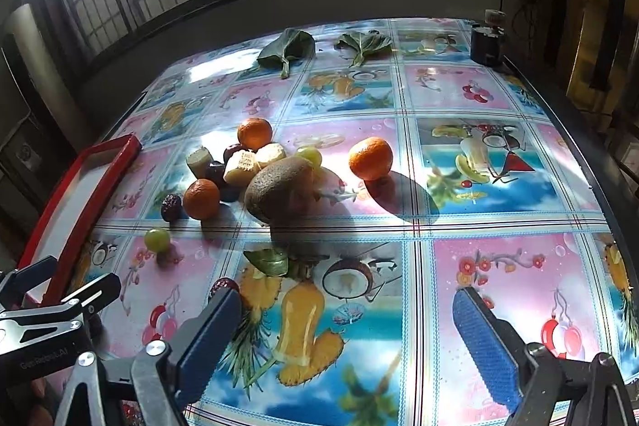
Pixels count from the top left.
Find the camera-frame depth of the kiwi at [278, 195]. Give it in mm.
192 mm
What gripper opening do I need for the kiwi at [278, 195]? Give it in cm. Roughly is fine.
5 cm
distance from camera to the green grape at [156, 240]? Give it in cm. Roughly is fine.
21 cm
